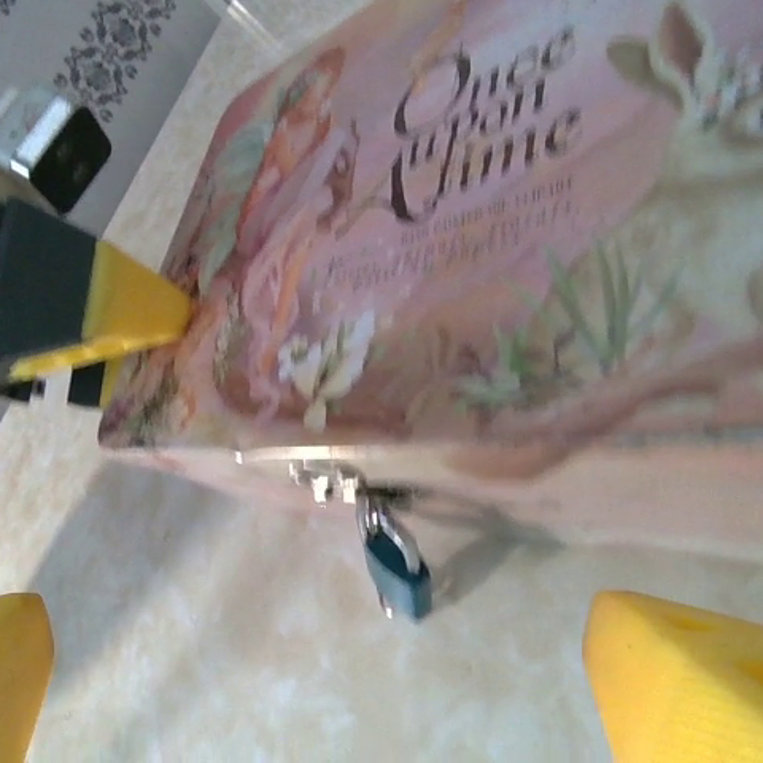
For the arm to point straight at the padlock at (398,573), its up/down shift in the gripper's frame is 5.3 cm down.
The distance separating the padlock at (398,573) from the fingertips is 9.0 cm.
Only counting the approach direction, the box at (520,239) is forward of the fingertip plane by 6.2 cm.
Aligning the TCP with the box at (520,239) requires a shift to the right.
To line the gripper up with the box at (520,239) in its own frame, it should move 4.3 cm right and 4.4 cm up.
